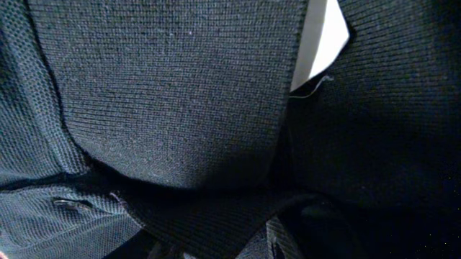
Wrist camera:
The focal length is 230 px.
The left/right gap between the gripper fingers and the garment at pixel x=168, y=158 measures 2.1 centimeters to the left.
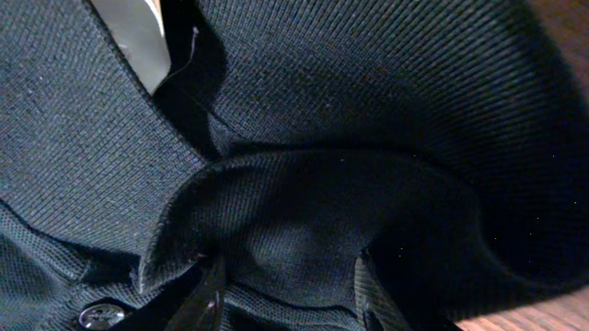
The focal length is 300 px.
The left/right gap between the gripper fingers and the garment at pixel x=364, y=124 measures 2.0 centimeters to the right.
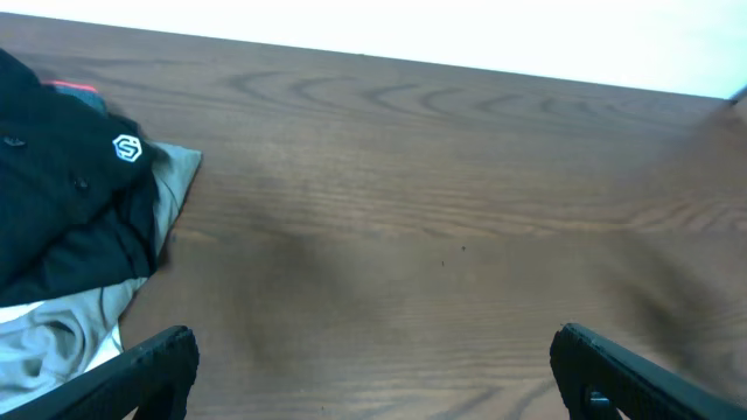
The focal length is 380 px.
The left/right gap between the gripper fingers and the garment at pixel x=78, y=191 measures 21.9 centimeters to the left.
